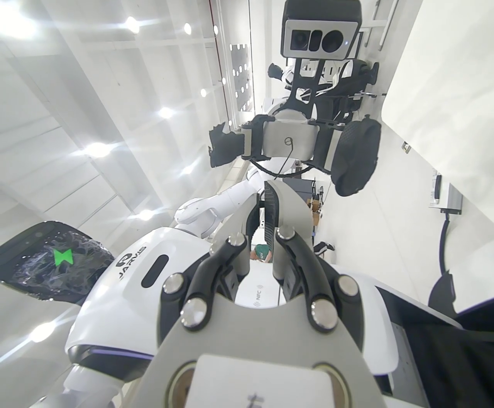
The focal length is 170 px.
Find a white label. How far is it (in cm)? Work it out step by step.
Position in the image: (222, 381)
Opposite edges: (192, 381), (330, 381)
Apparent size = 330 − 192 = 138 px
Actual size ≈ 3.6 cm
Depth = focal length × actual size / apparent size = 170 × 3.6 / 138 = 4.4 cm
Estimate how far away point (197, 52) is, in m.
5.328
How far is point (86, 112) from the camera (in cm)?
329.0
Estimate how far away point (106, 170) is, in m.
3.669
